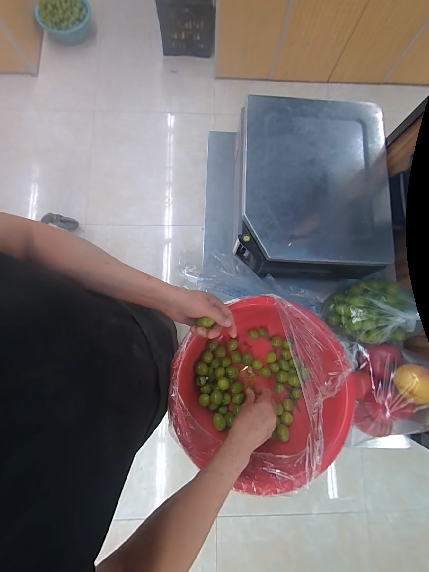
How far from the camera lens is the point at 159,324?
1.608 feet

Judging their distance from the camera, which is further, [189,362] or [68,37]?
[68,37]

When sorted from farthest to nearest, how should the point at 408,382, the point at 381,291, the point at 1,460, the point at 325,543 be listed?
the point at 325,543 > the point at 381,291 > the point at 408,382 > the point at 1,460

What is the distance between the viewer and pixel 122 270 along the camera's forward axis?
36.8 centimetres

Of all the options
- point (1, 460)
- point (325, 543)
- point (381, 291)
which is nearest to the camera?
point (1, 460)

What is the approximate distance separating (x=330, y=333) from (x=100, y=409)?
0.405 m

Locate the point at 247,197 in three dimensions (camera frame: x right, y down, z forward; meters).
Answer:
(0.065, -0.173, 0.452)

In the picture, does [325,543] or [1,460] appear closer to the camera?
[1,460]

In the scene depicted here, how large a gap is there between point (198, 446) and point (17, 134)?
2053 mm

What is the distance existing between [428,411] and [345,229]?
371mm

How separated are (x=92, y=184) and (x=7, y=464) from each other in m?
1.667

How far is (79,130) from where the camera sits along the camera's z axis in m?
1.492

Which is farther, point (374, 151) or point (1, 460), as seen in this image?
point (374, 151)

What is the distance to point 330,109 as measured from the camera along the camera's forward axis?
0.485m

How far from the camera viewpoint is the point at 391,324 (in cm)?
45.6

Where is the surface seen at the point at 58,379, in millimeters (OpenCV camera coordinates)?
(-134, 80, 199)

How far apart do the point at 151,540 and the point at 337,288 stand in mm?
601

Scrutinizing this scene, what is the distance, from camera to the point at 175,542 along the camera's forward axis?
0.304 metres

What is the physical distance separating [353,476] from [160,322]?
1.432m

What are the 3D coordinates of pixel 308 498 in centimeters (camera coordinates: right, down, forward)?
(48.7, 110.2, 119.2)

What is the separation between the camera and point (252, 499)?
1256 mm

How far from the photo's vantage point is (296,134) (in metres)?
0.477

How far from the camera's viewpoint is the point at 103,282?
0.360m
